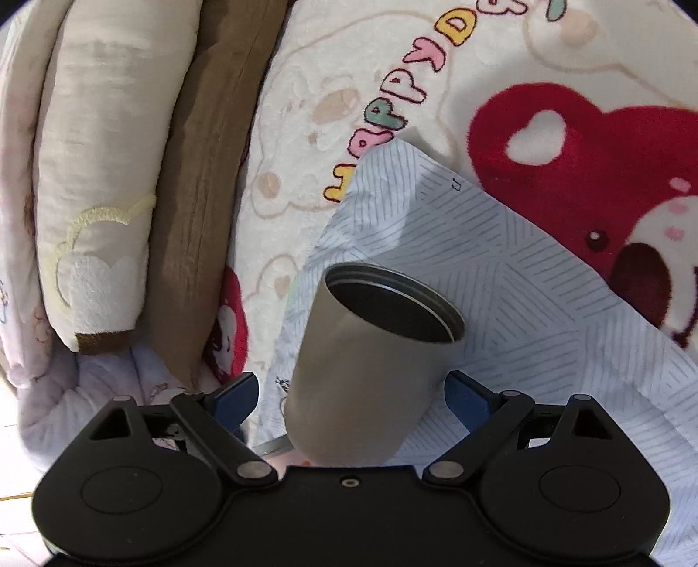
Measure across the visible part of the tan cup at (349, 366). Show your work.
Physical span: about 6.0 cm
Edge pixels: (299, 352), (435, 390)
Apparent span = sqrt((435 - 299)^2 + (390 - 352)^2) = 141 px
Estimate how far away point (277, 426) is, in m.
0.33
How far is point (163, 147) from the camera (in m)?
0.28
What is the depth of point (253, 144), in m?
0.32
